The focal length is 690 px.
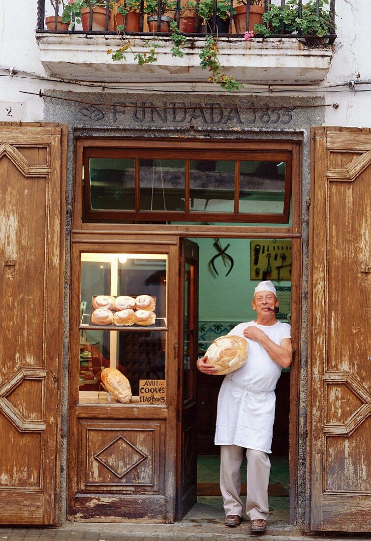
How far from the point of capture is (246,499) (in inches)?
278

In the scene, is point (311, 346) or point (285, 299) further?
point (285, 299)

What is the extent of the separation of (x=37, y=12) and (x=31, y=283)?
244 centimetres

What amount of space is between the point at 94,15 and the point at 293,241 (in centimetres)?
272

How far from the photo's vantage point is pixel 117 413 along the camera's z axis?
6.32m

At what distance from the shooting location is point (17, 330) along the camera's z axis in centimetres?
617

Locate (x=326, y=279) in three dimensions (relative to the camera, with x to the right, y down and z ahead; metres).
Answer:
(1.25, 0.08, 6.11)

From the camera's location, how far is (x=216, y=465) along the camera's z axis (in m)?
8.79

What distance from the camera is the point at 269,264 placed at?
420 inches

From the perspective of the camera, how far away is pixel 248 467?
6250 millimetres

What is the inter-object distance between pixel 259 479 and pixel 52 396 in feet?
6.47

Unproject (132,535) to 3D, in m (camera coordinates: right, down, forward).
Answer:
(-0.46, 2.31, 6.04)

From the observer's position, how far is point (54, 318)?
6133 millimetres

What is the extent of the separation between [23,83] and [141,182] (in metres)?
1.40

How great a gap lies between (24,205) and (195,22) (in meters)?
2.23

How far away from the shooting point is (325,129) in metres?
6.21

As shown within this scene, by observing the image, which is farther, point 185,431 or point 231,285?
point 231,285

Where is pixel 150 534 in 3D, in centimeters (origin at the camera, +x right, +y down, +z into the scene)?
(-30, 231, 605)

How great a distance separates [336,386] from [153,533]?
2061mm

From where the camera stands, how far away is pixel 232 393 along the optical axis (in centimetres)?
637

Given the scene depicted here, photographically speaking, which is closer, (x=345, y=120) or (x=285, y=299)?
(x=345, y=120)
